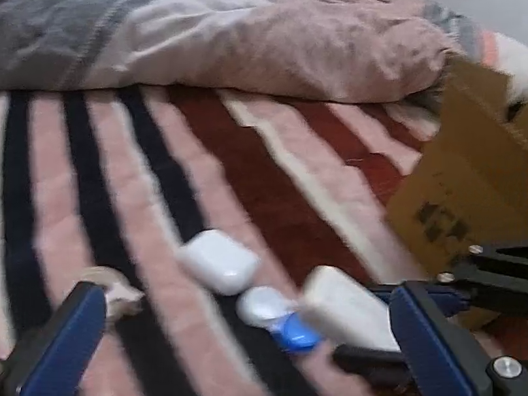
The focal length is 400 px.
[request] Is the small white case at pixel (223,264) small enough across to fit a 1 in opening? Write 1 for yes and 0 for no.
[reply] 0
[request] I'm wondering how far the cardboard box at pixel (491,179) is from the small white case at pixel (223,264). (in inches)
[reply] It's about 8.2 in.
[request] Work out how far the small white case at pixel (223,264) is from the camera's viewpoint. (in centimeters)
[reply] Roughly 27.4 cm from the viewpoint.
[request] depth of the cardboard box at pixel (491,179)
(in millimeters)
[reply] 259 mm.
